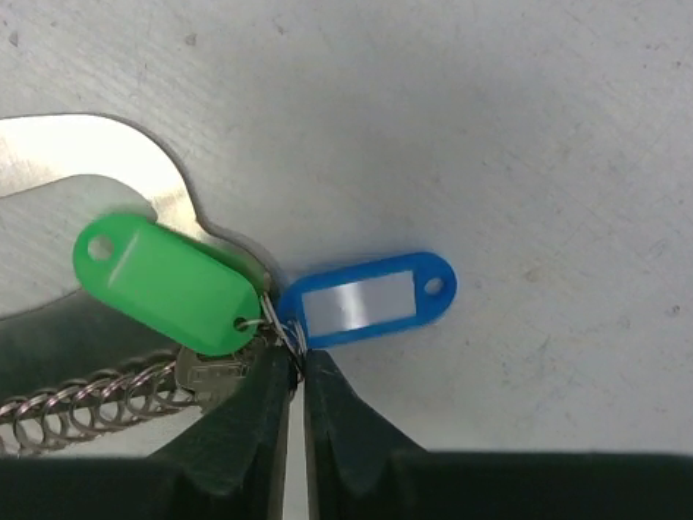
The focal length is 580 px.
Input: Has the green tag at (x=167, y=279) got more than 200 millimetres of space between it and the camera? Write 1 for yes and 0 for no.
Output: 0
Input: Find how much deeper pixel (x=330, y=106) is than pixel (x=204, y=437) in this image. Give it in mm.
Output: by 51 millimetres
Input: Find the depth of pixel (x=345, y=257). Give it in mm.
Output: The camera is 153 millimetres from pixel (x=345, y=257).
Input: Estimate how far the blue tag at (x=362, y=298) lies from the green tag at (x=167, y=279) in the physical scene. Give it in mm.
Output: approx 51 millimetres
